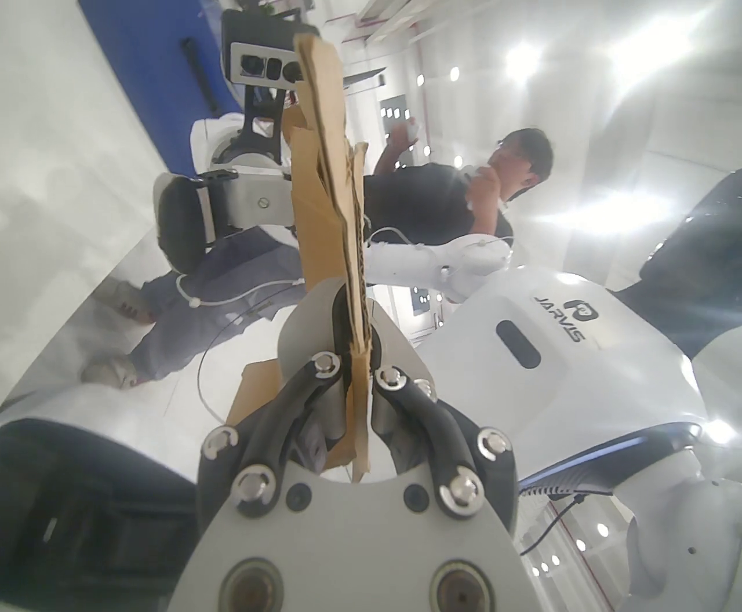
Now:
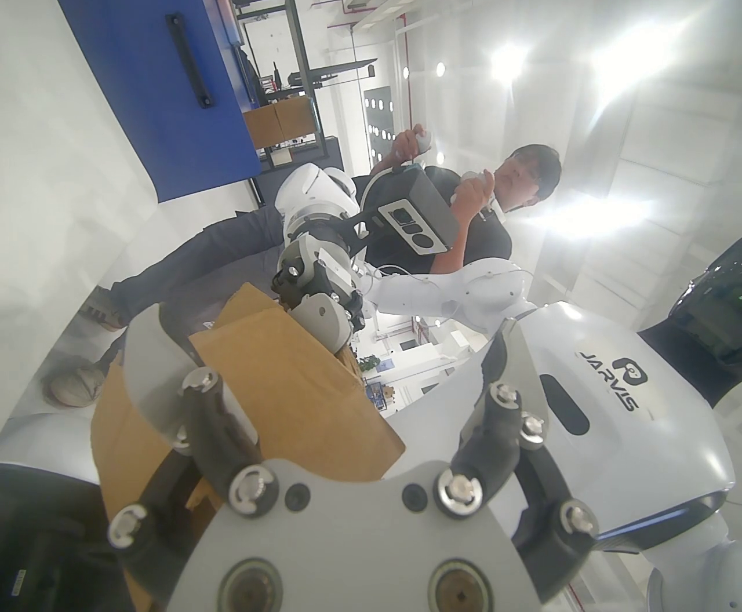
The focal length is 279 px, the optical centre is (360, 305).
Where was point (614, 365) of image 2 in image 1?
[565, 305]
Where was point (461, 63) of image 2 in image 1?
[475, 66]
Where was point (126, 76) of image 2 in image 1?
[150, 91]
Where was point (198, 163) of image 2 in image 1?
hidden
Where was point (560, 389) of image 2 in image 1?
[517, 331]
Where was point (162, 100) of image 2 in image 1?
[181, 110]
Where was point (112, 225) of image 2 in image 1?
[139, 209]
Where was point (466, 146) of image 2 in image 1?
[484, 147]
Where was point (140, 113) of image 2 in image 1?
[163, 122]
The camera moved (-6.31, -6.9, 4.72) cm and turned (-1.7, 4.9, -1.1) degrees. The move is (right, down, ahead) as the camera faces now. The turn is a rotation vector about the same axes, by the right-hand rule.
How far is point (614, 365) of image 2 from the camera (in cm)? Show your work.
Match in image 1: (565, 305)
Lens distortion: too large to triangulate
Estimated depth: about 28.4 cm
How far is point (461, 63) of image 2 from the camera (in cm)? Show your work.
Match in image 1: (475, 66)
Lens distortion: too large to triangulate
Estimated depth: about 507.6 cm
